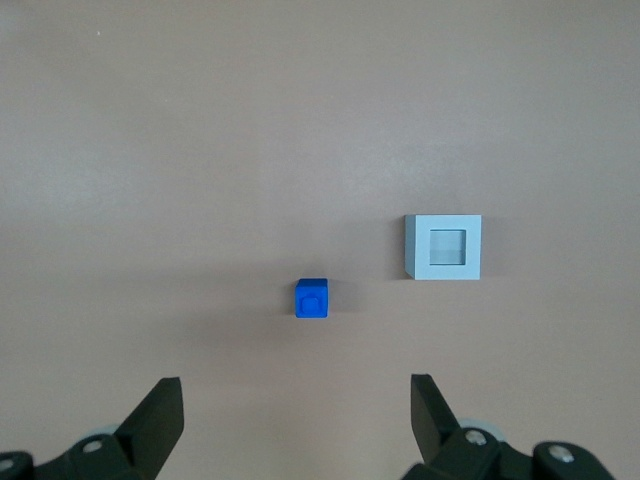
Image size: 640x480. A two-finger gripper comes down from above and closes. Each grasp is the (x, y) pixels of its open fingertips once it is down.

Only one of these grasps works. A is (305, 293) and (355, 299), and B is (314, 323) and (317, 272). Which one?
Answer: B

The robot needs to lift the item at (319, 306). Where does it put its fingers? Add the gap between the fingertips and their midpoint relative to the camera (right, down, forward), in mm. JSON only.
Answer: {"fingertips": [[290, 297], [334, 297]], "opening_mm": 66, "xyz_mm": [-18, 86, 580]}

